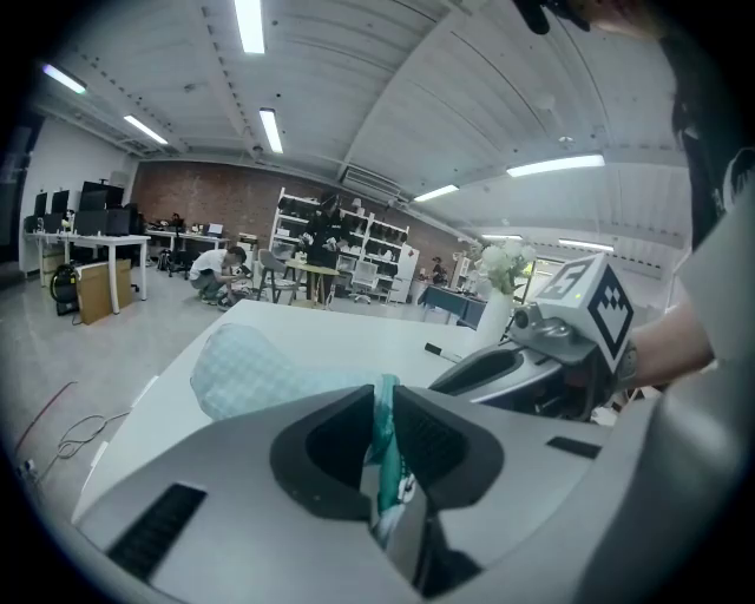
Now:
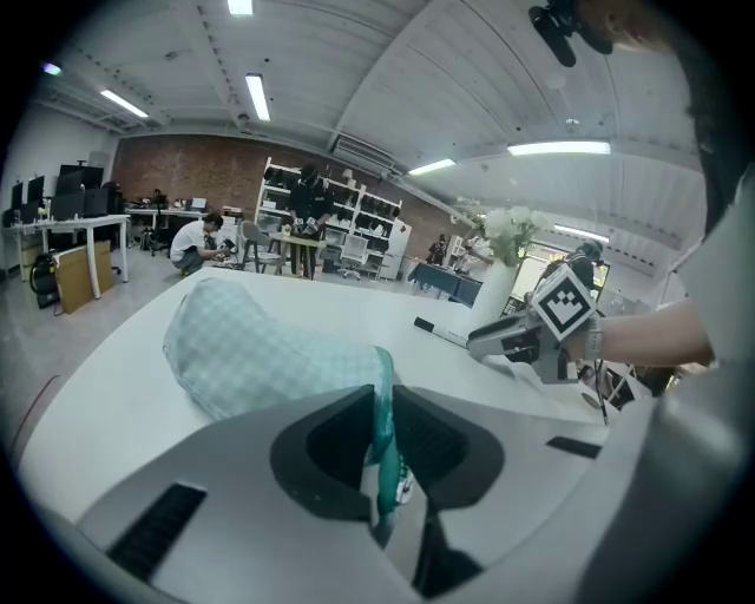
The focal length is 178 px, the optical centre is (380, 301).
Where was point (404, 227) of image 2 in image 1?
[411, 251]
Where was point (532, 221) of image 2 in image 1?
[523, 255]
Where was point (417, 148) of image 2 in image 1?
[421, 175]
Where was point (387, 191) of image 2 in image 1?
[394, 218]
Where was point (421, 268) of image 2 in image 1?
[430, 291]
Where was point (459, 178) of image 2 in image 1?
[462, 202]
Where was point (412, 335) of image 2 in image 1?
[422, 360]
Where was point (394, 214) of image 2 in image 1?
[402, 239]
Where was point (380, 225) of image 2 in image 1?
[389, 251]
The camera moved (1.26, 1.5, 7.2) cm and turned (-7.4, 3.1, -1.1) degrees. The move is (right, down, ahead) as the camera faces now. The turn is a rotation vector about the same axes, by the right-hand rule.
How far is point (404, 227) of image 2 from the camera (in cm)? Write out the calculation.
Match in image 1: (411, 251)
Lens distortion: small
With the camera's turn undone = (411, 251) rotated by (7.4, -3.1, 1.1) degrees = (404, 226)
Disparity in y = 226 - 227 = -1 px, too small to triangulate
Depth ≈ 443.6 cm
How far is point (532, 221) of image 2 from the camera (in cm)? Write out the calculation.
Match in image 1: (523, 255)
Lens distortion: too large to triangulate
Depth ≈ 28.1 cm
